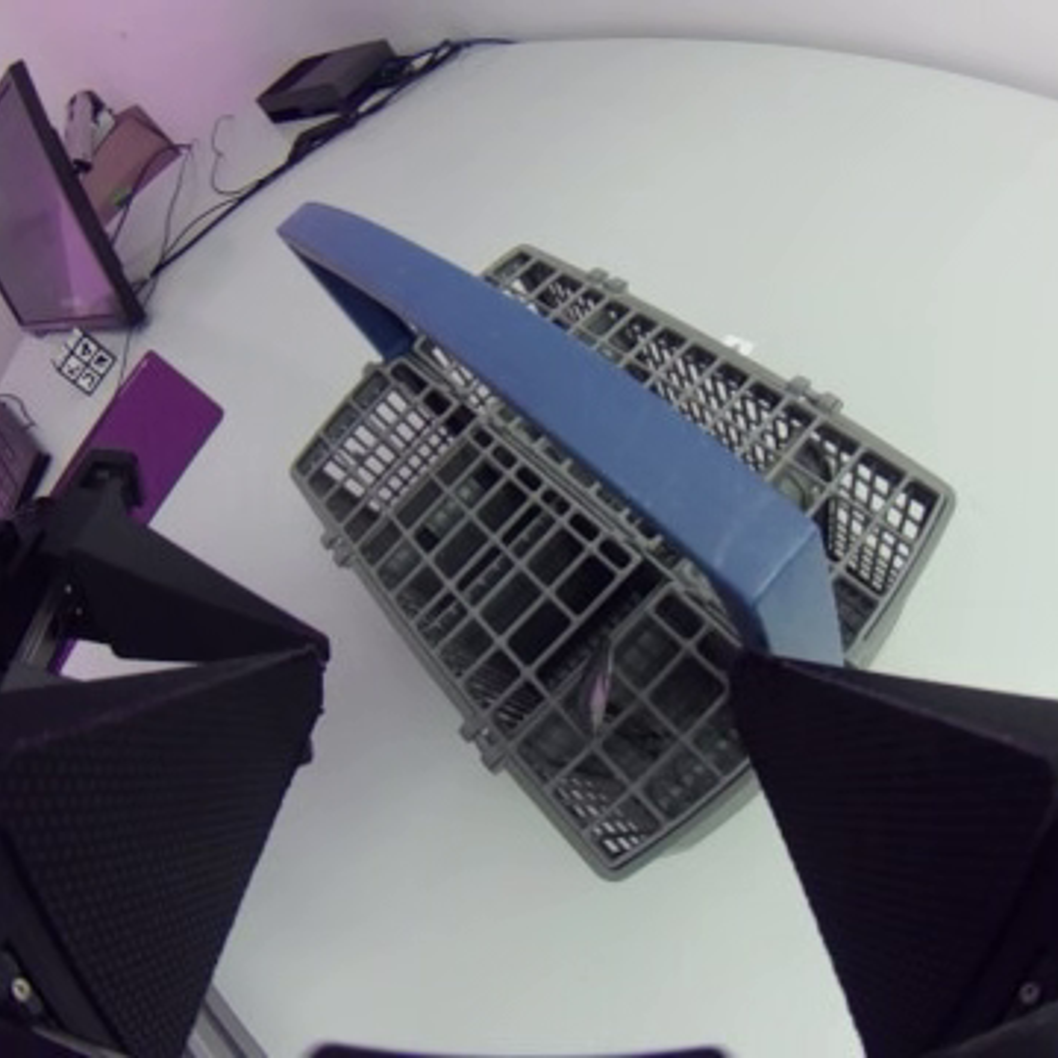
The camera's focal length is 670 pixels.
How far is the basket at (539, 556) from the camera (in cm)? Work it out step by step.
Physical size ≈ 14.5 cm
Opposite edges: (404, 637), (680, 324)
Size in pixels = √((680 − 404)² + (637 − 324)²) = 417 px
Depth = focal length × physical size ÷ size in pixels = 670 × 14.5 ÷ 417 = 23.3 cm
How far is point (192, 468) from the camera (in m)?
0.53
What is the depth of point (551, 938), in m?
0.26
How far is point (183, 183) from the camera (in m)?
0.98
